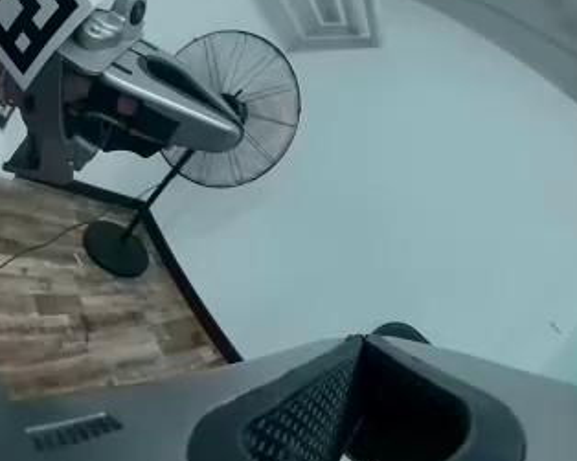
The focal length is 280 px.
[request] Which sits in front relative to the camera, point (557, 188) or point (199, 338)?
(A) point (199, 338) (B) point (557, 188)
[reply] (B)
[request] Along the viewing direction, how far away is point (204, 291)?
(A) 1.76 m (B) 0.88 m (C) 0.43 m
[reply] (A)
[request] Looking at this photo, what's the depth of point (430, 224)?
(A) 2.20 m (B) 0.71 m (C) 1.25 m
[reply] (C)
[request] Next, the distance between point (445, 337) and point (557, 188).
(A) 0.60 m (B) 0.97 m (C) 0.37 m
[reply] (B)
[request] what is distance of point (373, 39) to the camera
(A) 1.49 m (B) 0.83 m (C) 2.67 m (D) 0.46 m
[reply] (A)
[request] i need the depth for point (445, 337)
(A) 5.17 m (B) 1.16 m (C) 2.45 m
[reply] (B)
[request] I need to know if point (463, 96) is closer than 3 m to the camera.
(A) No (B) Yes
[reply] (B)
